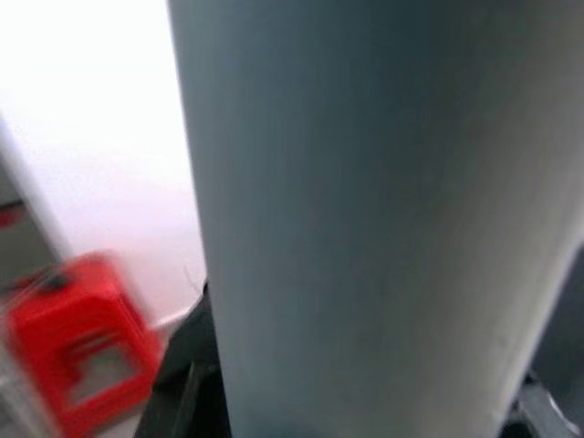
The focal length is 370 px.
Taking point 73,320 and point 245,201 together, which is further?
point 73,320

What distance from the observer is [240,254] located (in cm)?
5.5

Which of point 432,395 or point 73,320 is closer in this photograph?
point 432,395

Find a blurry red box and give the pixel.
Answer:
[78, 338]

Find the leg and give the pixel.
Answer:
(365, 220)

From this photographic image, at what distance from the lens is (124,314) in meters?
0.903

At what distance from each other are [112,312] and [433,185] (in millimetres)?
989

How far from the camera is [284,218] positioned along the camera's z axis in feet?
0.164

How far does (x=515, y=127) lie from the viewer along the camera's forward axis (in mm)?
44

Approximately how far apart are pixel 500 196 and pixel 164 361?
64 mm

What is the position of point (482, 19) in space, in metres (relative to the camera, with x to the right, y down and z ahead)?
(0.021, -0.022, 0.040)

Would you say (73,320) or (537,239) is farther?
(73,320)

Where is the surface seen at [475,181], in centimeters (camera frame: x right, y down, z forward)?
(2.3, -0.4, 4.6)

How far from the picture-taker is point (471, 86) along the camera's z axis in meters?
0.043

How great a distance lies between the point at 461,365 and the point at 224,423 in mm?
41

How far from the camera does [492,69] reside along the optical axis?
0.043 meters

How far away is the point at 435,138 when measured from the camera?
1.72 inches

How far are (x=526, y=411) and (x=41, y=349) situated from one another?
103.1 centimetres

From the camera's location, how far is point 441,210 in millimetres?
46
